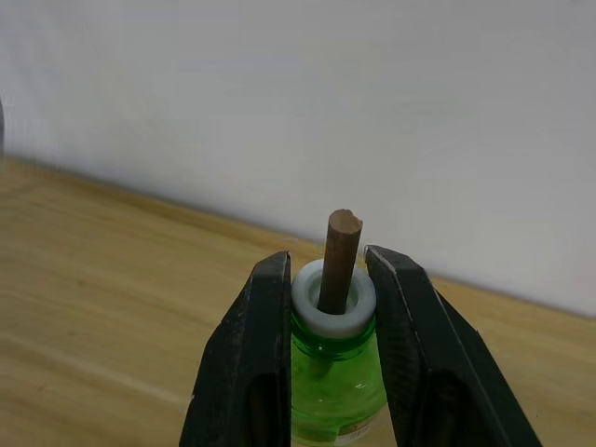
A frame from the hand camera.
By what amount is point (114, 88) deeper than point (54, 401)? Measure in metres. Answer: 0.052
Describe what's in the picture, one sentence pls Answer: Two black gripper fingers sit on either side of a green translucent container topped by a pale ring with a brown stick in it, on a light wood surface in front of a plain whitish wall.
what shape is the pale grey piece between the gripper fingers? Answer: It's a round ring with a hole in the middle.
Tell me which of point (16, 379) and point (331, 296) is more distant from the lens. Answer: point (16, 379)
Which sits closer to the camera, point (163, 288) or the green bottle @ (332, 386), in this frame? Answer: green bottle @ (332, 386)
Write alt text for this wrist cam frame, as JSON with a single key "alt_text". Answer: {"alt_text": "Black gripper fingers around a green container with a pale ring on top and a brown stick poking out, over a wooden surface"}
